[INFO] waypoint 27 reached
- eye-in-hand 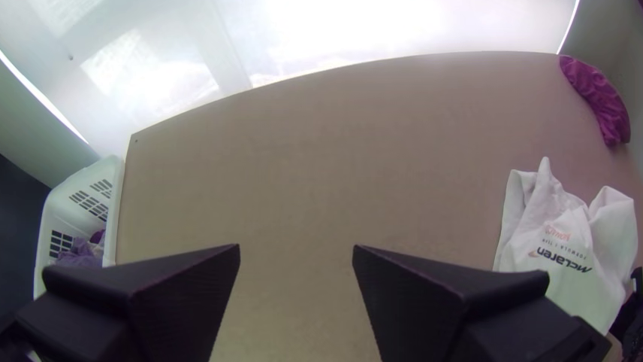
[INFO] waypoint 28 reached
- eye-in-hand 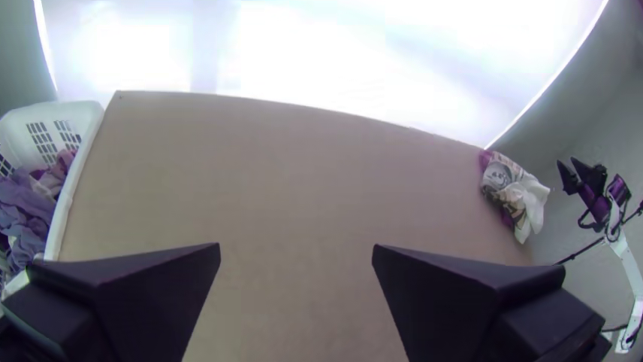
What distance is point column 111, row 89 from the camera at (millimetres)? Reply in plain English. That's 610 mm.
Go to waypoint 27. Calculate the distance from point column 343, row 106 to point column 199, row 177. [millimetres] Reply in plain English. Best guess: 246 mm.
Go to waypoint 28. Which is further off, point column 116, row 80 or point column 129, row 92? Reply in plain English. Farther: point column 116, row 80
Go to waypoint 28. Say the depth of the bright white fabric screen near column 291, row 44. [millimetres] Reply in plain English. It's roughly 666 mm from the lens.
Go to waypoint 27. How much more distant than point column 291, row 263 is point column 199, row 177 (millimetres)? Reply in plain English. 67 mm, approximately.
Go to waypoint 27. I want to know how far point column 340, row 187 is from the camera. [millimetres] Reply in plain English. About 331 mm from the camera.
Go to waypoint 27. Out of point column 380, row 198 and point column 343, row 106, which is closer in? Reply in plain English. Point column 380, row 198 is the nearer one.
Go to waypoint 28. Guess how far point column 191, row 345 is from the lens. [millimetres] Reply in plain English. Depth: 254 mm.
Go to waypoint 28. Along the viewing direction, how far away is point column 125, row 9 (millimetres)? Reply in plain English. Depth: 426 mm.
